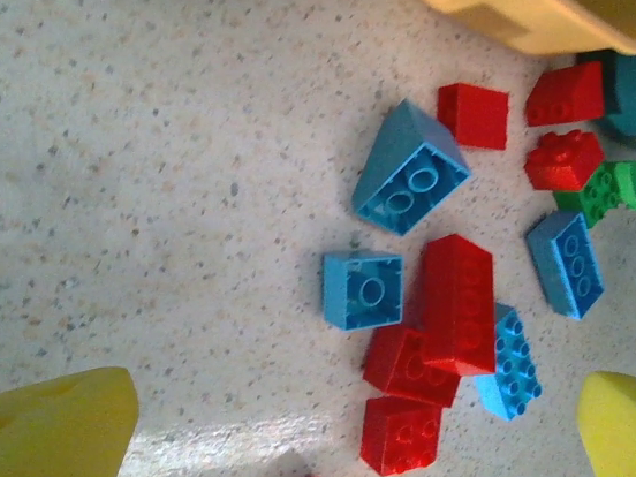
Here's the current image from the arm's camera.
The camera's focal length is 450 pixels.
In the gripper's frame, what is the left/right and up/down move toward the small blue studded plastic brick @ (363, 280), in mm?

3 millimetres right and 38 millimetres down

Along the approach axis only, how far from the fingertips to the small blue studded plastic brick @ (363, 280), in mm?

99 millimetres

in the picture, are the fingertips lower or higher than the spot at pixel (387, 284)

lower

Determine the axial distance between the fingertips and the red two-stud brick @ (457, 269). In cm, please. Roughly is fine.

12 centimetres

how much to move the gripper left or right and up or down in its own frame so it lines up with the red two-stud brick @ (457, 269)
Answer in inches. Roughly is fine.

2 inches right and 2 inches down

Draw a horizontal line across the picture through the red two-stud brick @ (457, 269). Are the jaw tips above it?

no

